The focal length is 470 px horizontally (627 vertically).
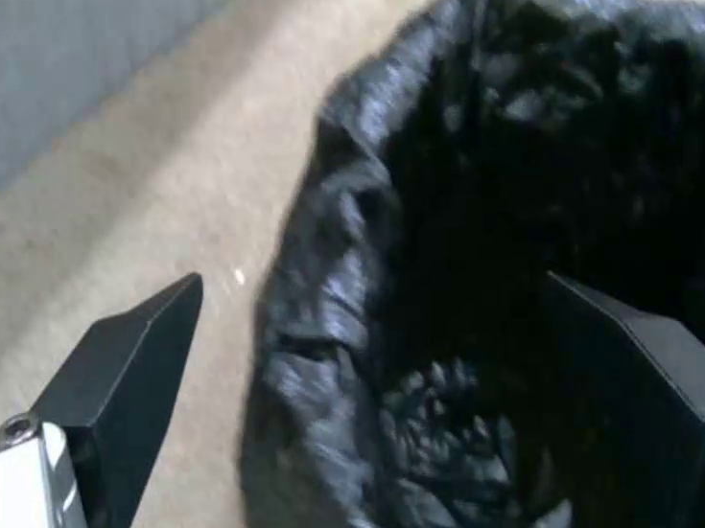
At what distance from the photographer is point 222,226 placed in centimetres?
44.5

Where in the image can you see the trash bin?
[482, 272]

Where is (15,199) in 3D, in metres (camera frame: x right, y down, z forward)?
(-0.293, -0.042, 0.396)

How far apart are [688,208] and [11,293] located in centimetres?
46.2

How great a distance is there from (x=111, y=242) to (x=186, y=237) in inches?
2.54

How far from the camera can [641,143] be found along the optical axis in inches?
8.94

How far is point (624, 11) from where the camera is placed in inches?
8.02

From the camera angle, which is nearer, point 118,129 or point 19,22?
point 19,22

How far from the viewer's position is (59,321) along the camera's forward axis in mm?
372

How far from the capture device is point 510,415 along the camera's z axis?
1.285 feet

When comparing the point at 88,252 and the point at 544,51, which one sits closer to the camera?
the point at 544,51

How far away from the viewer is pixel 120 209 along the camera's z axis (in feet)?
1.399

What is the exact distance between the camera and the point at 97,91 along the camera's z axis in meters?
0.434

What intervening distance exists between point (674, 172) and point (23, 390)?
43.2 cm

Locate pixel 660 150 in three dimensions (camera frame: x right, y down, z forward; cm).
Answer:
(14.3, -3.9, 22.7)

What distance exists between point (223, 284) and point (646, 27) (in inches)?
13.16

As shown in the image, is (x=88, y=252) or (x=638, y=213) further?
(x=88, y=252)

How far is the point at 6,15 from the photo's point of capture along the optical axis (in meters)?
0.311
